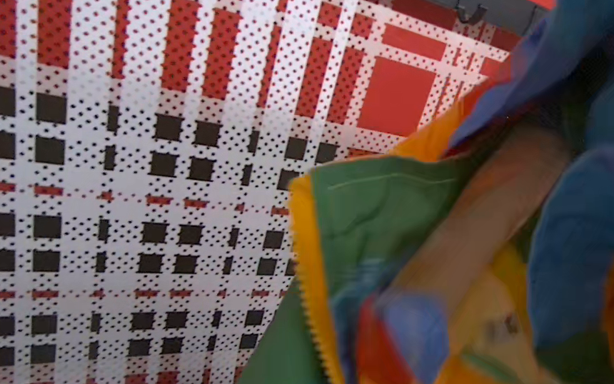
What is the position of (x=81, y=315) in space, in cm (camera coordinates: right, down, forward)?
(-20.7, 11.4, 53.6)

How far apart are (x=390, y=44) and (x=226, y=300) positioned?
0.31 m

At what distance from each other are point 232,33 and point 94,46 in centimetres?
9.9

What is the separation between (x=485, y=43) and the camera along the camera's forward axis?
474 millimetres

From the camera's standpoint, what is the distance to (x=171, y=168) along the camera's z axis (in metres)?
0.48

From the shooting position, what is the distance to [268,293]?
0.57 m

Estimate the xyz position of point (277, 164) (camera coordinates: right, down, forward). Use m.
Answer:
(-0.023, -0.025, 0.501)

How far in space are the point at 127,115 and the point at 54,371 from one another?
26.8 cm

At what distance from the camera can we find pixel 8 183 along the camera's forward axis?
1.521 ft

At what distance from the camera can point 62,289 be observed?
20.43 inches

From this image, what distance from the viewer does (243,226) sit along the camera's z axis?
0.53 meters

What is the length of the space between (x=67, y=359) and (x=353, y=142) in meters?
0.35

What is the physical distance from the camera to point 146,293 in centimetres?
54.0

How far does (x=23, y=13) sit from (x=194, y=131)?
0.440 feet

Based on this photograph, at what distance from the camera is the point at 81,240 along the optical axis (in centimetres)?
49.8

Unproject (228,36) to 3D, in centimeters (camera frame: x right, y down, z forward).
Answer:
(-5.8, -12.0, 43.5)

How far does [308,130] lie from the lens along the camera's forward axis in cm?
48.9

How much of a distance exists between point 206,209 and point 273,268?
0.10 metres
